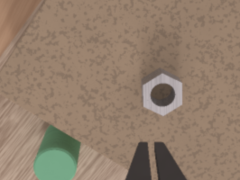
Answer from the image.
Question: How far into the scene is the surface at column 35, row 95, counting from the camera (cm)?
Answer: Estimated at 24.4 cm.

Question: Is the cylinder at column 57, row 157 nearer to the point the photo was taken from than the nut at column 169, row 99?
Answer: no

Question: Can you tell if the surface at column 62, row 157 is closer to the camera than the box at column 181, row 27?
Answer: no

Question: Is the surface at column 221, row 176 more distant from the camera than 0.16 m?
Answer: yes

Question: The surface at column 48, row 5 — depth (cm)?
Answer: I'd say 22.4 cm.

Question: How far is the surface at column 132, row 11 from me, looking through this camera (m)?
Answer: Around 0.226 m.

